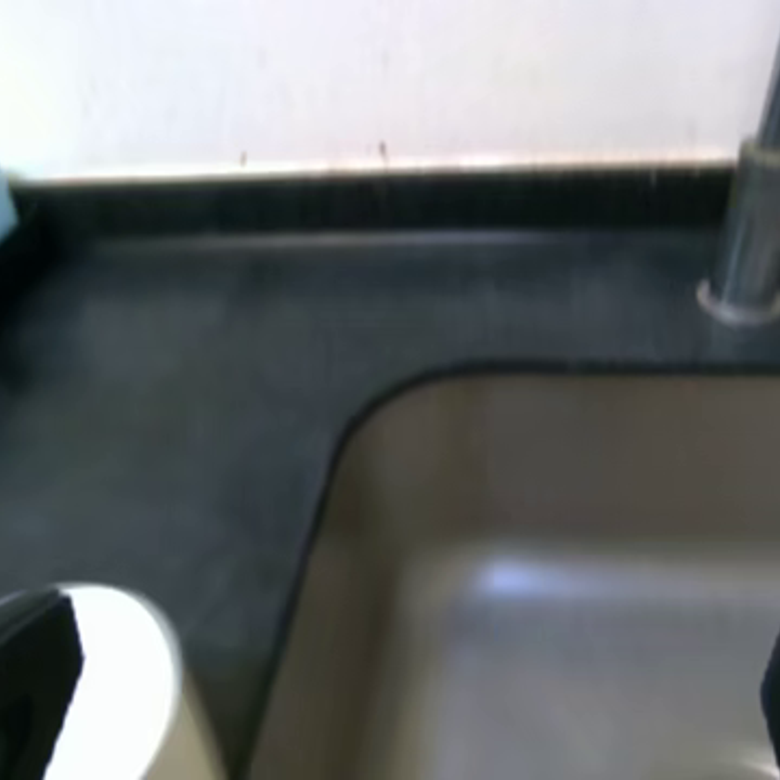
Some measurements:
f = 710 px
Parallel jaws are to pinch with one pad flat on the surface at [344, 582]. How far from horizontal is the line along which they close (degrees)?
2

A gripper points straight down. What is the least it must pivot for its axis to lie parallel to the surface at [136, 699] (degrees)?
89

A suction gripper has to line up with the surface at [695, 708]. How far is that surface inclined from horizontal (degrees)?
3

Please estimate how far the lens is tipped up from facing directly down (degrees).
48

